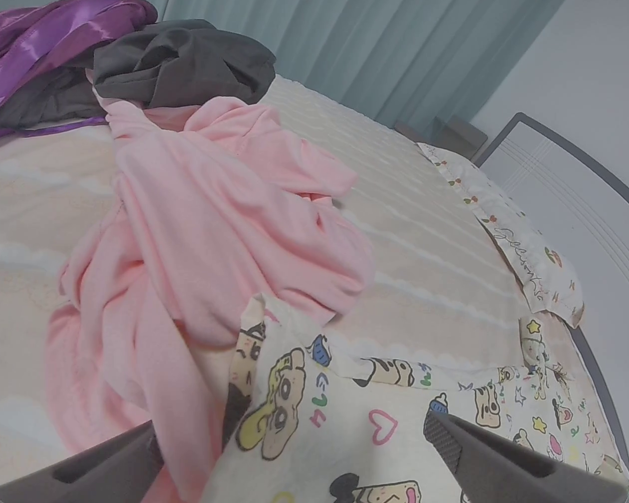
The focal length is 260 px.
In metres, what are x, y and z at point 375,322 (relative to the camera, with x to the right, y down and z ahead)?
(0.046, 0.052, 0.185)

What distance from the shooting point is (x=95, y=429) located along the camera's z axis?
0.06 metres

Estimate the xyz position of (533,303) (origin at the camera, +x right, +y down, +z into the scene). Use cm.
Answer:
(45.4, 9.0, 43.5)

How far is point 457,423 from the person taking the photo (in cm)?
6.8

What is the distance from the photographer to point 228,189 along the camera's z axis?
12.1cm

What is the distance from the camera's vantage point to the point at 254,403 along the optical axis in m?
0.07

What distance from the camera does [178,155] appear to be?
0.388 ft

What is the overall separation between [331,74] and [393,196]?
3.506 ft

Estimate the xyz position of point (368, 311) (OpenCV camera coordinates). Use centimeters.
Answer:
(4.1, 4.5, 19.1)

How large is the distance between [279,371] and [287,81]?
0.99m

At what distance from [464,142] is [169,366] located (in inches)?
60.76

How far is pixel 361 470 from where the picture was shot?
0.10m

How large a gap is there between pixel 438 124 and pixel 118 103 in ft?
5.41

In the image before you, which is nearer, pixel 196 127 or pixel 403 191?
pixel 196 127

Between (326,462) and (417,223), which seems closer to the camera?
(326,462)

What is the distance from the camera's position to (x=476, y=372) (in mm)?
194

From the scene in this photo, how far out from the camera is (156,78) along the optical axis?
0.17 meters

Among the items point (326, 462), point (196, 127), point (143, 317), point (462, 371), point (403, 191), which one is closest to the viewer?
point (143, 317)

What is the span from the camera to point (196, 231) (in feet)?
0.32

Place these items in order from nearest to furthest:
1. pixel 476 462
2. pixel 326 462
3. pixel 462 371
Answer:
pixel 476 462 → pixel 326 462 → pixel 462 371

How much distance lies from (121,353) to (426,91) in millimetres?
1657

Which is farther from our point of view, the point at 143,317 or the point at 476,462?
the point at 143,317

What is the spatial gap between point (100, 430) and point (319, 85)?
1431 millimetres
